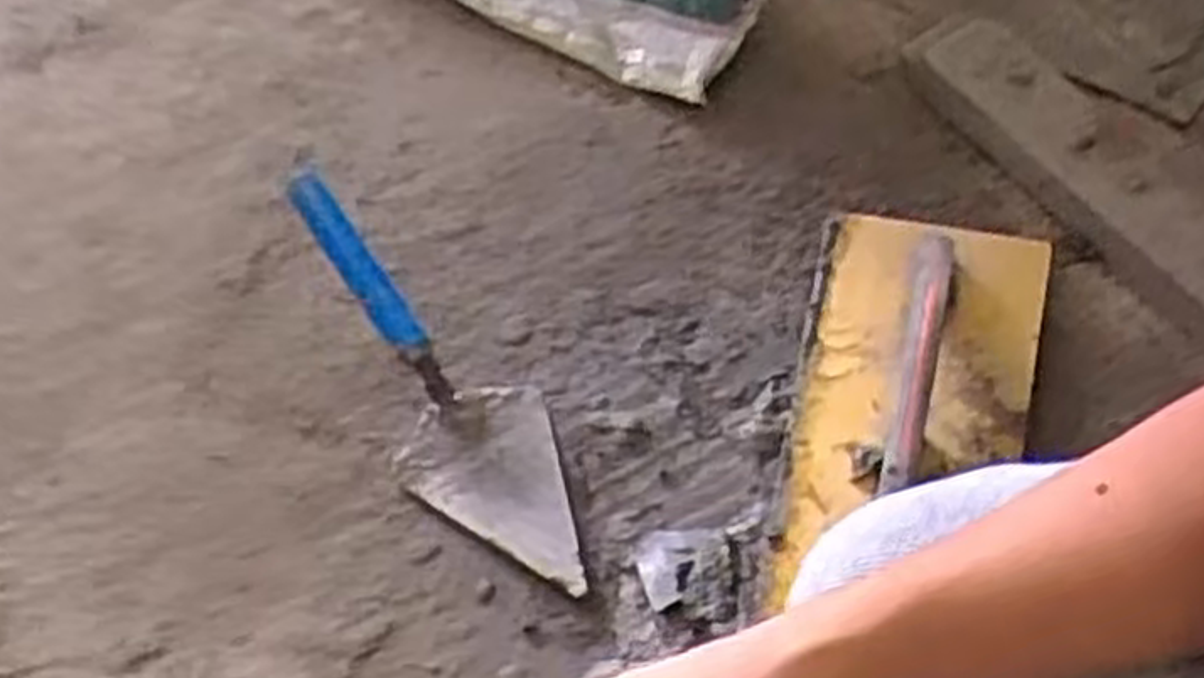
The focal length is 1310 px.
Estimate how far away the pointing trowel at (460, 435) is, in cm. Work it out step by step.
Opposite edges: (295, 170), (587, 595)
Real size ≈ 33.2 cm
Size in the image = √((587 - 295)² + (595 - 170)²) = 516 px
Distance from the camera = focal length · real size / size in the image = 1310 · 33.2 / 516 = 84.3 cm
